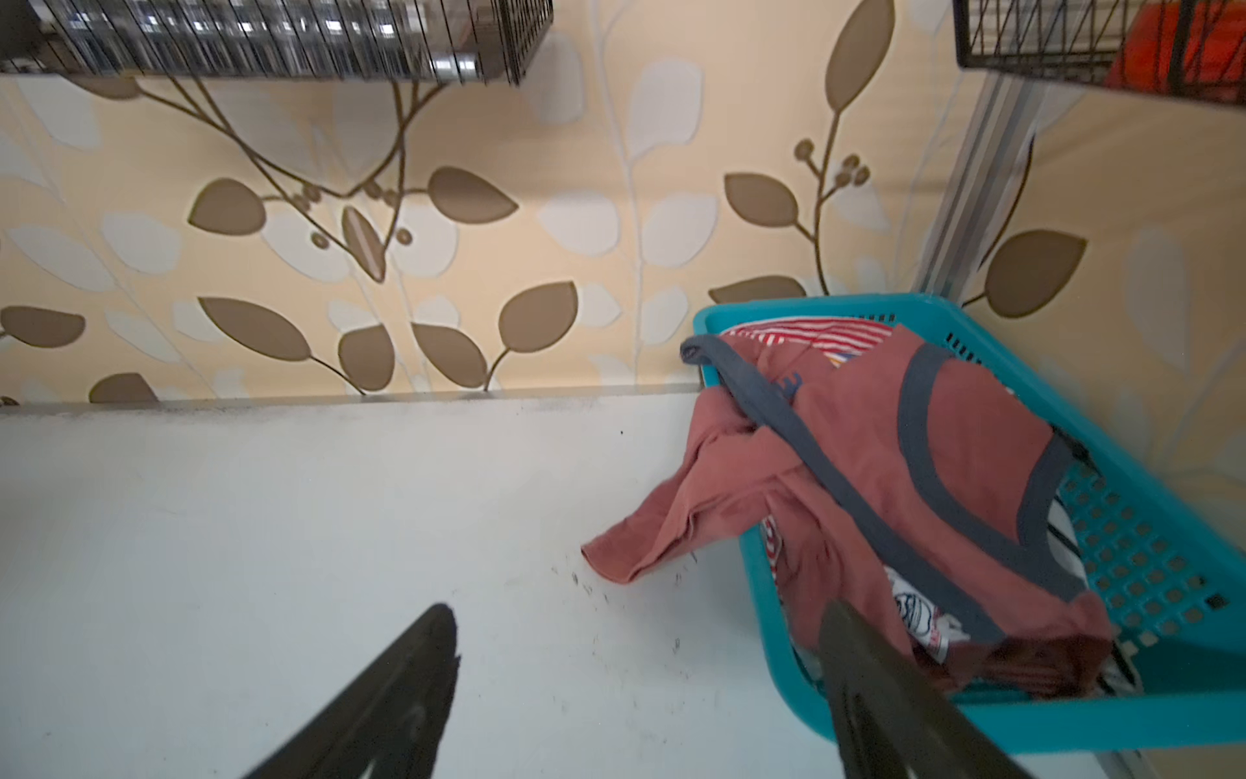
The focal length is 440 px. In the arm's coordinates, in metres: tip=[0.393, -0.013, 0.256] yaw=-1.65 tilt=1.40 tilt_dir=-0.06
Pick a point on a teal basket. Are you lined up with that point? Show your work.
Teal basket: pixel (1146, 539)
Spot straight below the gripper: below the picture
Error right in the picture ≈ 0.295 m
Error up in the picture ≈ 0.112 m
Picture right, in the arm's axes = (cos(yaw), sin(yaw)) = (cos(-1.65), sin(-1.65)) = (-0.079, -0.997)
Picture up, in the arm's axes = (-sin(yaw), cos(yaw)) = (0.997, -0.079)
Move = error right × picture right + error up × picture up = 0.295 × (-0.079, -0.997) + 0.112 × (0.997, -0.079) = (0.088, -0.303) m
New position = tip + move = (0.393, -0.013) + (0.088, -0.303) = (0.481, -0.316) m
Distance to move = √(0.088² + (-0.303)²) = 0.316 m
Lined up (within 0.02 m)? 0.316 ≥ 0.02, so no
